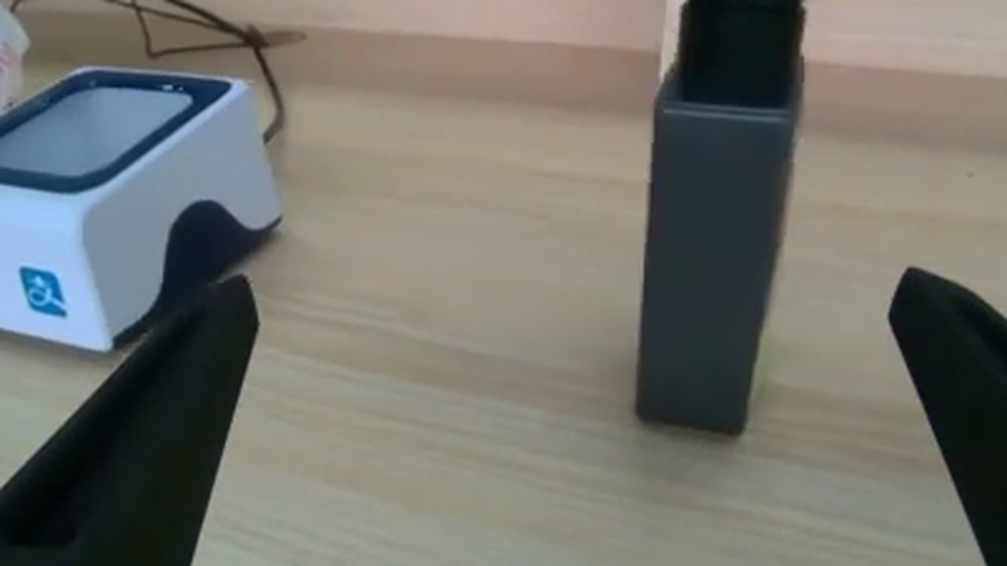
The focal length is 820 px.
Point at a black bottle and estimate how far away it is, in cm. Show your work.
Pixel: (732, 83)
Edge pixels: (653, 162), (787, 180)
Apparent size = sqrt((787 - 653)^2 + (180 - 162)^2) = 135 px
True size ≈ 3.3 cm
Distance from the camera = focal length * true size / apparent size = 820 * 3.3 / 135 = 20.0 cm
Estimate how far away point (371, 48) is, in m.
0.628
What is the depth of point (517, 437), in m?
0.261
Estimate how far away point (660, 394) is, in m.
0.252
